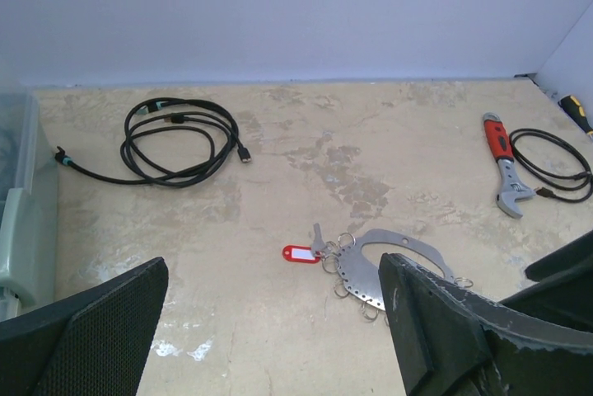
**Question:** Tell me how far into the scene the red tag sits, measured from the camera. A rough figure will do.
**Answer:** About 45 cm.

